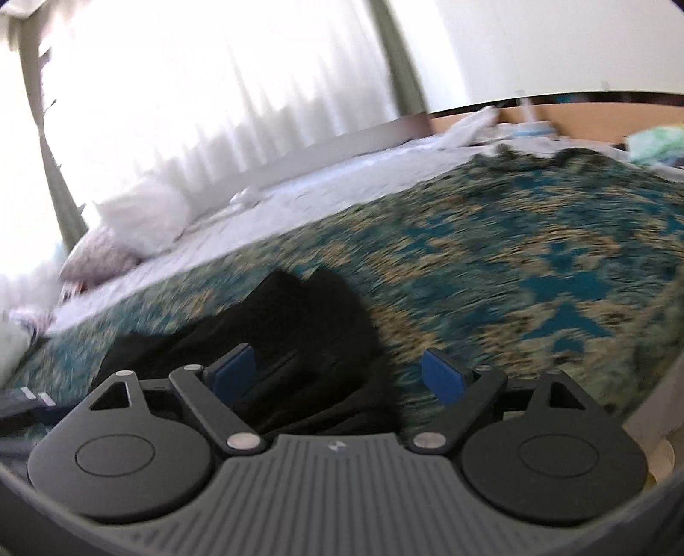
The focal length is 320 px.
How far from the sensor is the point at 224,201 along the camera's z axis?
1668mm

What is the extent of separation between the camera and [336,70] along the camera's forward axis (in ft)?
5.020

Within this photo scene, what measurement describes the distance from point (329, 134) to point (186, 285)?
136.2 centimetres

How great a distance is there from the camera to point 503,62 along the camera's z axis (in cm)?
81.5

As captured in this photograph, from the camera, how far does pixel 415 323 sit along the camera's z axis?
261 mm

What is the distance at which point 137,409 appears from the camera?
0.198 ft

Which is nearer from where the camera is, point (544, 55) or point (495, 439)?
point (495, 439)

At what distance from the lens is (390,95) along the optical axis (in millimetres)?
1615

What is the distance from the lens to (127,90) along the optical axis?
52.42 inches

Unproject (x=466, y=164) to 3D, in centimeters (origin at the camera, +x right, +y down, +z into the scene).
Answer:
(28.3, -25.1, 65.1)

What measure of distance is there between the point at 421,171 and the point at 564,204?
50.1cm

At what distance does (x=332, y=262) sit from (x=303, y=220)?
0.317 meters

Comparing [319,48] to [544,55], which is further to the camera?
[319,48]

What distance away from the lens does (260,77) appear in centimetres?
147.6

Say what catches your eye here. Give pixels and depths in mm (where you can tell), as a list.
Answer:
- patterned pillow [98, 261]: 1026 mm
- wooden wall panel [576, 115]: 640 mm
- pants [299, 329]
- bedspread [534, 265]: 257 mm

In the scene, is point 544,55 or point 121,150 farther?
point 121,150

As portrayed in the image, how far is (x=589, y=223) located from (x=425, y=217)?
255 millimetres

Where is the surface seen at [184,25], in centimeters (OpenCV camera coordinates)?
(-90.1, -144.7, 125.8)
